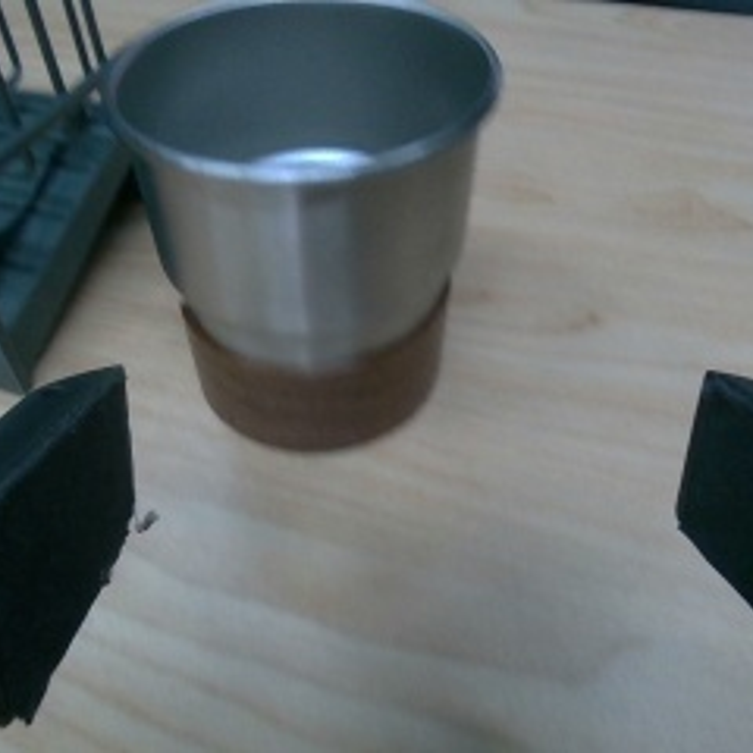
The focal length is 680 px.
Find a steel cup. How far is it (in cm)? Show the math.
Position in the image: (312, 221)
Edge pixels: (142, 186), (469, 186)
Apparent size = 469 − 142 = 327 px
Actual size ≈ 6.1 cm
Distance = focal length × actual size ÷ apparent size = 680 × 6.1 ÷ 327 = 12.7 cm
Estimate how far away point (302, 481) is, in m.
0.169
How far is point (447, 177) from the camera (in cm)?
12.2
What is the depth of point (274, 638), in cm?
14.3
